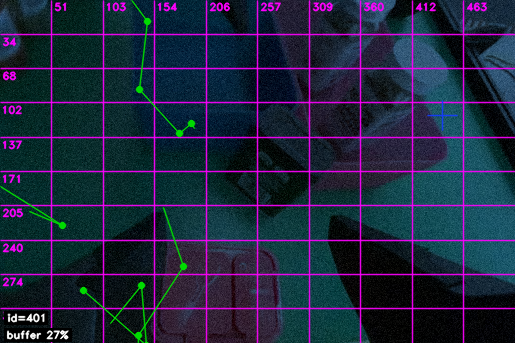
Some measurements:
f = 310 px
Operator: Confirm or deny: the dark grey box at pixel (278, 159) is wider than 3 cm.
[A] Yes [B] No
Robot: [A]
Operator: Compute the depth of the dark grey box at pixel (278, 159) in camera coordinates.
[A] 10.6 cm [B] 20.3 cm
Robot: [B]
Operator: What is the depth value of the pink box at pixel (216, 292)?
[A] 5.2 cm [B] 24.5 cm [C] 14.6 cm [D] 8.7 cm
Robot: [C]
